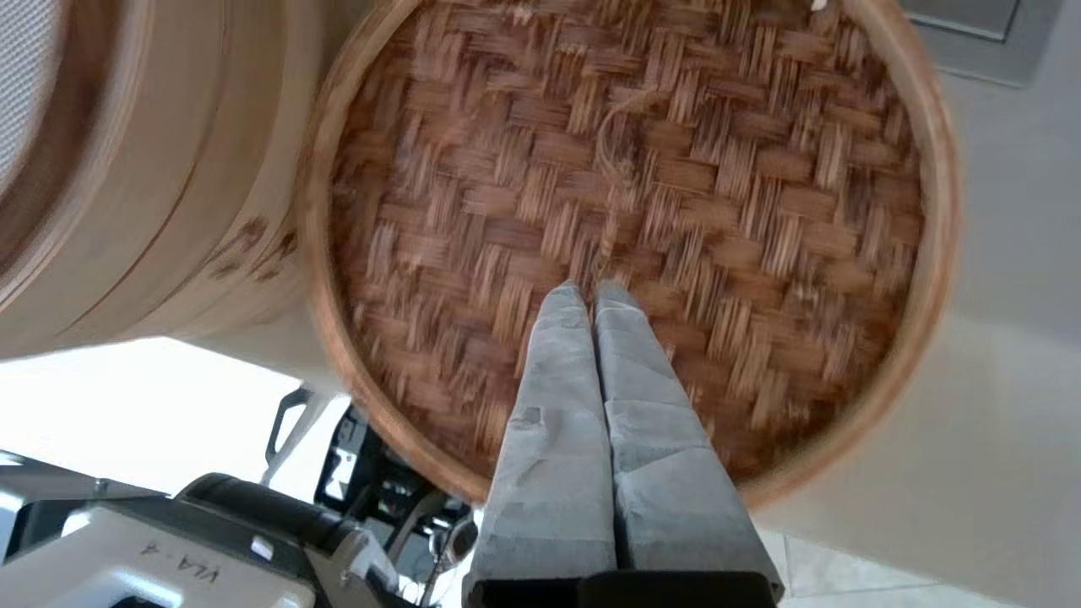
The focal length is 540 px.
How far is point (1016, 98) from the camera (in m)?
0.29
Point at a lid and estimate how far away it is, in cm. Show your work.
Position in the image: (718, 195)
Endpoints: (301, 255), (953, 255)
Size in pixels = 953 - 301 = 652 px
Actual size ~ 27.5 cm
Depth = focal length * actual size / size in pixels = 540 * 27.5 / 652 = 22.8 cm
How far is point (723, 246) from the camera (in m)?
0.22
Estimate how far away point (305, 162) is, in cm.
23.9
